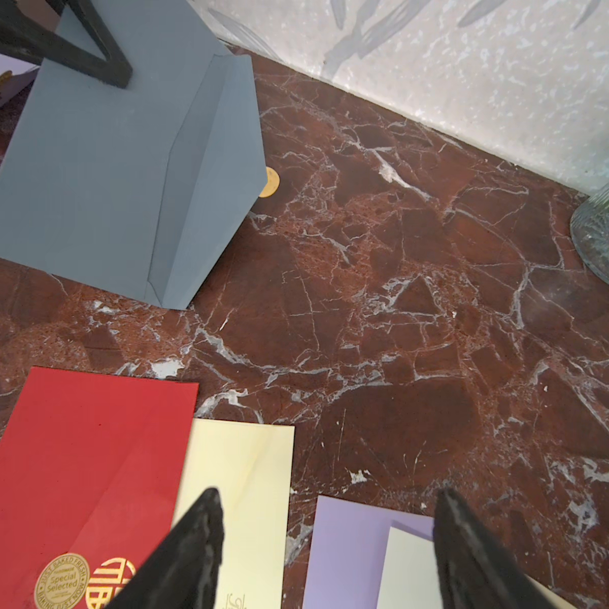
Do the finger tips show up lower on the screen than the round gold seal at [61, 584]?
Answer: no
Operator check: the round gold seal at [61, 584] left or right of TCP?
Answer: left
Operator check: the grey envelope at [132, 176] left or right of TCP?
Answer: left
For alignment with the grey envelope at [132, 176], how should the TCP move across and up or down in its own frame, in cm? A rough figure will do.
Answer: left 14 cm, up 6 cm
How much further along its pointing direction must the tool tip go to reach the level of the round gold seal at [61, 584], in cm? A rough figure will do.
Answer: 4 cm
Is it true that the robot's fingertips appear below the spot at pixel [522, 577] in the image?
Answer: no
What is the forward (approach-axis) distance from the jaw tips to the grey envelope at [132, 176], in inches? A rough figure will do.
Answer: 7 in
